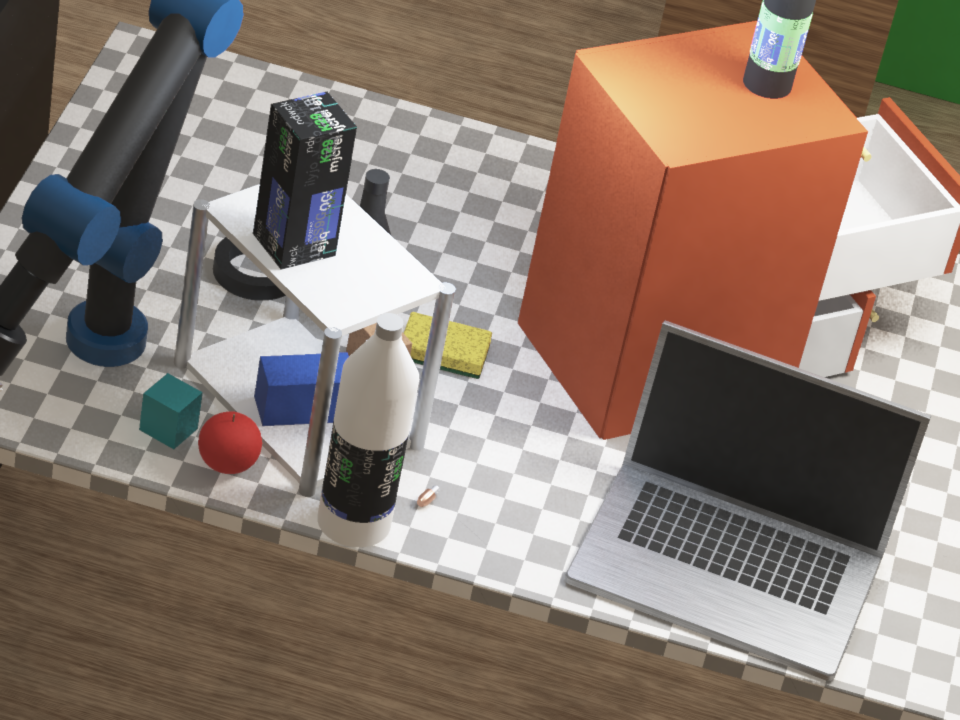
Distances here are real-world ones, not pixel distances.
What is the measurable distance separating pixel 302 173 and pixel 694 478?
0.64m

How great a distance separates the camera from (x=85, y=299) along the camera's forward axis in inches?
156.15

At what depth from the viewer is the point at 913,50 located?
19.683ft

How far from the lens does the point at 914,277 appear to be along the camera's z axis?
401.3 centimetres

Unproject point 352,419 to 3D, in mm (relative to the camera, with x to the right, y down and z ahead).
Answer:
(-144, 67, 3588)

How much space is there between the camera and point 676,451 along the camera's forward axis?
3841 mm

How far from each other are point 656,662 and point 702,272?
1150 mm

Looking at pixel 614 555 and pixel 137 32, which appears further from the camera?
pixel 137 32

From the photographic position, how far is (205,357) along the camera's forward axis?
12.801ft

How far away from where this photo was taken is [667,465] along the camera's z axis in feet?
12.64

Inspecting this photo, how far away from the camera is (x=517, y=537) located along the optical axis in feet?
12.35

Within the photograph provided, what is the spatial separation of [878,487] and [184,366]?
859mm

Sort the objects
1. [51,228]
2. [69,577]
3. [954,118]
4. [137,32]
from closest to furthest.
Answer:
[51,228] → [137,32] → [69,577] → [954,118]

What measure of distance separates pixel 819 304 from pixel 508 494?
538 mm

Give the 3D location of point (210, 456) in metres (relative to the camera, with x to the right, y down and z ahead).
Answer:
(-0.317, 0.114, 3.730)

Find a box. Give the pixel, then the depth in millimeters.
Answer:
(304, 179), 3597 millimeters

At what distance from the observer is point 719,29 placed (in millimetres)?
3874

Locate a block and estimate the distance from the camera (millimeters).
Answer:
(291, 388), 3792 millimeters

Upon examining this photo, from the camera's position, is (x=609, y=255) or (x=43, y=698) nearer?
(x=609, y=255)
